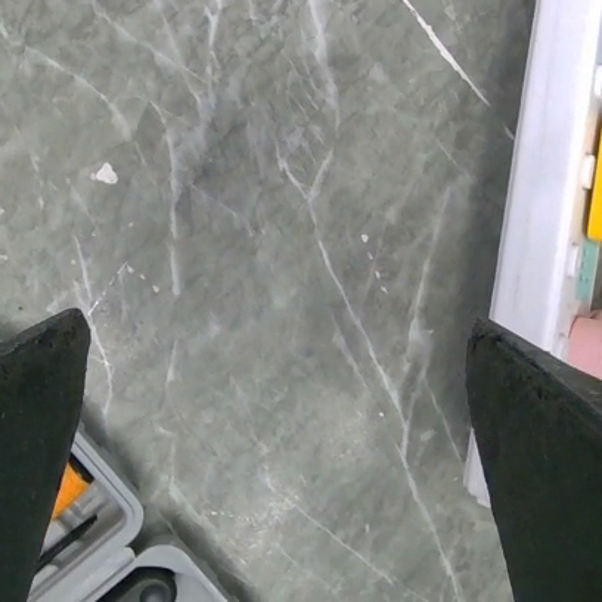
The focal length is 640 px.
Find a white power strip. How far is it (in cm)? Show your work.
Pixel: (545, 270)
Edge pixels: (520, 114), (597, 125)
Size in pixels = √((597 - 520)² + (125 - 114)²) = 78 px
Actual size ≈ 3.4 cm
Distance = focal length · actual size / size in pixels = 640 · 3.4 / 78 = 27.9 cm
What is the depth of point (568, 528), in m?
0.092
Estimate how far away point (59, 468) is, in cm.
13.3
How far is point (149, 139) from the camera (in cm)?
31.9
